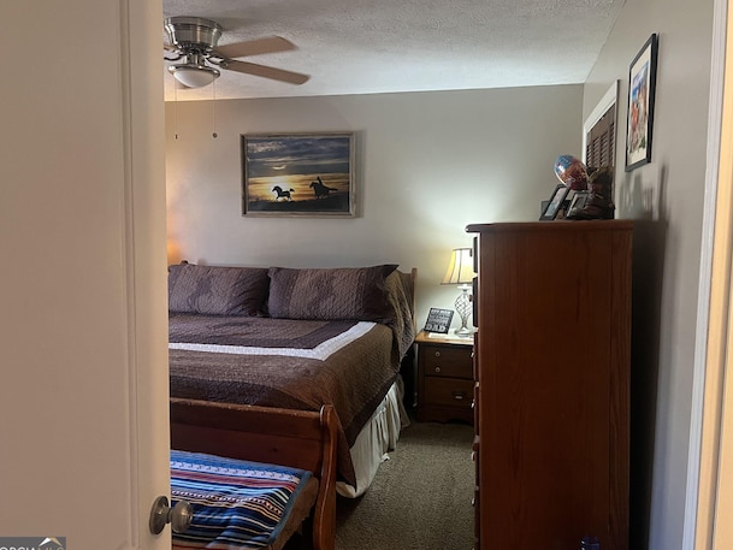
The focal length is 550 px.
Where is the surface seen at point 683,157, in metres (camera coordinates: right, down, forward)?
(0.79, -0.29, 1.38)

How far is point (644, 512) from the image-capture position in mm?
1689

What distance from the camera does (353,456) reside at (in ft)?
8.52

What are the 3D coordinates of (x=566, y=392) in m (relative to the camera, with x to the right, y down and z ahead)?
(0.59, 0.35, 1.64)

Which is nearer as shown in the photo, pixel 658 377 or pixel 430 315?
pixel 658 377

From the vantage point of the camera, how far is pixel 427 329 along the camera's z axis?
12.9ft

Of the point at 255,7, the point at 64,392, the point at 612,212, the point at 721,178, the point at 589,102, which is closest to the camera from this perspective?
the point at 64,392

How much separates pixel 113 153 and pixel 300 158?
354 cm

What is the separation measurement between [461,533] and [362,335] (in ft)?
3.84

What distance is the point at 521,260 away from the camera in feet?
5.38

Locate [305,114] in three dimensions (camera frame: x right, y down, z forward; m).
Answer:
(-0.46, -1.21, 4.17)

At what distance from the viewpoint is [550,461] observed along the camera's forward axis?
5.43 feet

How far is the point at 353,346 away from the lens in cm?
288

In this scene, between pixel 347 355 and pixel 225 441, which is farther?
pixel 347 355

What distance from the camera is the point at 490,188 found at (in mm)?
3911

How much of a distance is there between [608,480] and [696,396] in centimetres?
73

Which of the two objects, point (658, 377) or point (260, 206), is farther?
point (260, 206)

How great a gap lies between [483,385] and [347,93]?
2.94m

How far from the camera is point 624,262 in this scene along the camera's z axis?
5.25 feet

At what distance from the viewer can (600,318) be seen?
5.28ft

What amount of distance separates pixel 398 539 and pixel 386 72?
8.68ft

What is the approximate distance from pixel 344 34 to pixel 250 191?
1.84m

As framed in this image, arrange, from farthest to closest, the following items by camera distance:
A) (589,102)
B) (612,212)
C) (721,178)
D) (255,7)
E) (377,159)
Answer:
(377,159) → (589,102) → (255,7) → (612,212) → (721,178)
